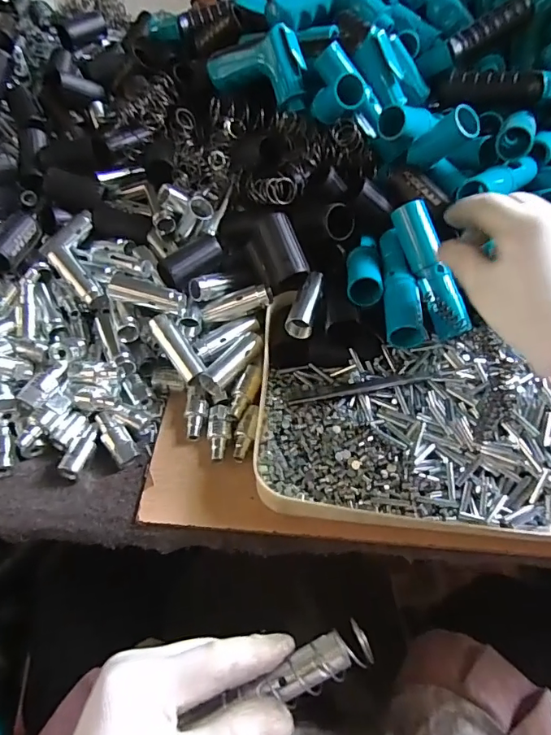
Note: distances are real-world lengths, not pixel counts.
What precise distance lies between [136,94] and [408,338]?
0.438 meters

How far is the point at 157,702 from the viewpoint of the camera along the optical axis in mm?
228

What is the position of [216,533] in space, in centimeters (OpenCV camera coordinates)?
(-4.7, 13.3, 38.1)

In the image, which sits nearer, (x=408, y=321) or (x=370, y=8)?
(x=408, y=321)

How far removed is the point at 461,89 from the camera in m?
0.505

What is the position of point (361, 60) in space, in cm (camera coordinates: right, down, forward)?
(8.4, -30.1, 46.6)

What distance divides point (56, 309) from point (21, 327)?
3.8 cm

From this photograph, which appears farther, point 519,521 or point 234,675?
point 519,521

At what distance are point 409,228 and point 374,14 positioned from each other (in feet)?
1.020

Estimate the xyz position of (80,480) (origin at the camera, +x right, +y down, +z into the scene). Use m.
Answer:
(-0.162, 0.094, 0.394)

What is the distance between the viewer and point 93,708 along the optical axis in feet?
0.744

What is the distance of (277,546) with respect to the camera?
38.1cm

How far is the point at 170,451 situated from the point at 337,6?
0.525 m

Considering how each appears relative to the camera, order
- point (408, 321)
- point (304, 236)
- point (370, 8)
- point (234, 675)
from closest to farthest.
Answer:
point (234, 675) → point (408, 321) → point (304, 236) → point (370, 8)

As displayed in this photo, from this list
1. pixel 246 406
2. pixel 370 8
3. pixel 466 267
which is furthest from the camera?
pixel 370 8

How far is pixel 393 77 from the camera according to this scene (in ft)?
1.574

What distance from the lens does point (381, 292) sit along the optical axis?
0.413 meters

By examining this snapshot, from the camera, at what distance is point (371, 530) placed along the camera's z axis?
1.237 ft

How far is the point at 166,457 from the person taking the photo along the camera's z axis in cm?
41.2

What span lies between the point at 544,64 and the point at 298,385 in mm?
442

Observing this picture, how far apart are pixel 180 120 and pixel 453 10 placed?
0.341 m

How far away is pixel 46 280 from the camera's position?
1.641ft

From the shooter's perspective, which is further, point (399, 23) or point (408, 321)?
point (399, 23)
